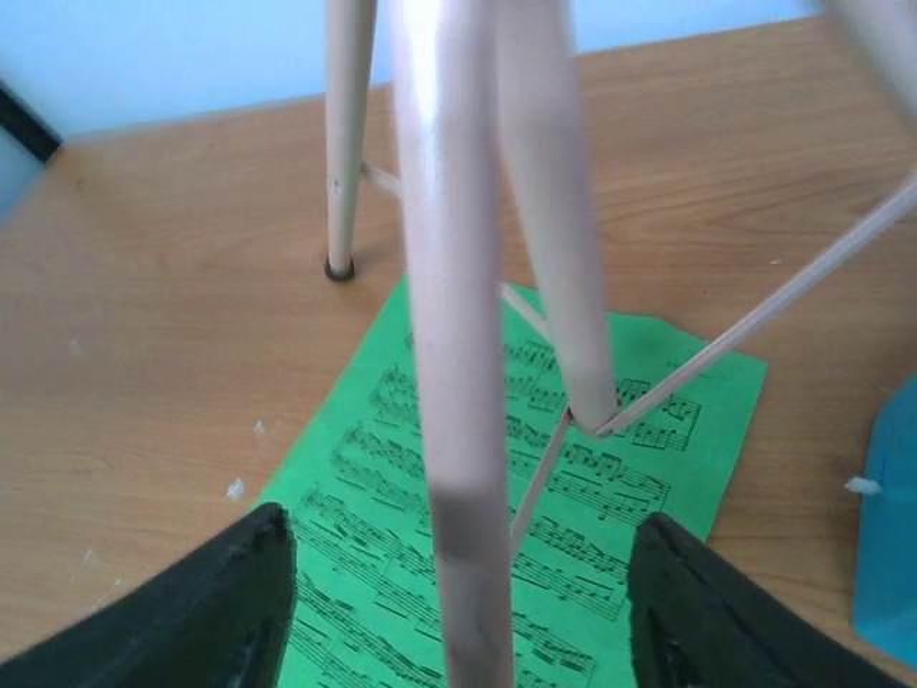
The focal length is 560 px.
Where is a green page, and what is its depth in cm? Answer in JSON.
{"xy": [351, 488], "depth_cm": 29.5}
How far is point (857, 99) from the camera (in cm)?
34.3
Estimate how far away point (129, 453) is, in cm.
35.3
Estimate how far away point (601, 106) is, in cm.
40.7
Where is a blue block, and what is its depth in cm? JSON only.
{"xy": [886, 552], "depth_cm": 19.4}
